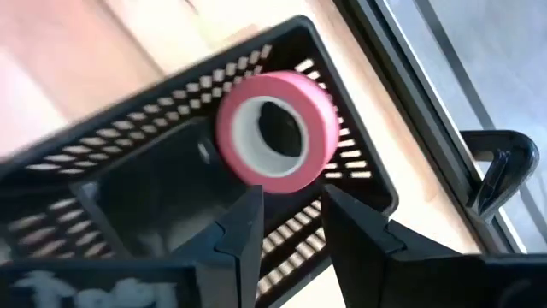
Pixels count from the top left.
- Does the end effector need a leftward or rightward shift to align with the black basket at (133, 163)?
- Left.
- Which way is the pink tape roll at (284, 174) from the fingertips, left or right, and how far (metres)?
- Maybe 0.005 metres left.
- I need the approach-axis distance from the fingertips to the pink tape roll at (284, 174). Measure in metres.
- Something like 0.034 metres.
